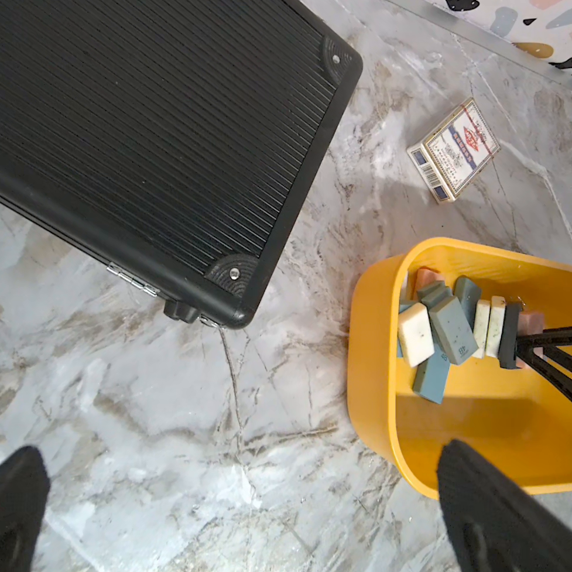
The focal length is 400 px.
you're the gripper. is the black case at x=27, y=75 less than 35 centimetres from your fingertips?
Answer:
Yes
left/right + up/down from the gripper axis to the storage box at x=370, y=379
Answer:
Right by 8.7 centimetres, then down by 11.4 centimetres
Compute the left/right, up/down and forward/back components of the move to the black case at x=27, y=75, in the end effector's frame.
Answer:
Left by 11.0 centimetres, then up by 6.7 centimetres, then forward by 15.3 centimetres
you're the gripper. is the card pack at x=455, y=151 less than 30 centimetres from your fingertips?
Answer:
No
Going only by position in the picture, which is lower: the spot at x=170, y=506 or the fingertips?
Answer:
The spot at x=170, y=506
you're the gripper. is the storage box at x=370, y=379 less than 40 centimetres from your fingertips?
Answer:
Yes
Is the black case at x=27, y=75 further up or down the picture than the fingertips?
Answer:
Up
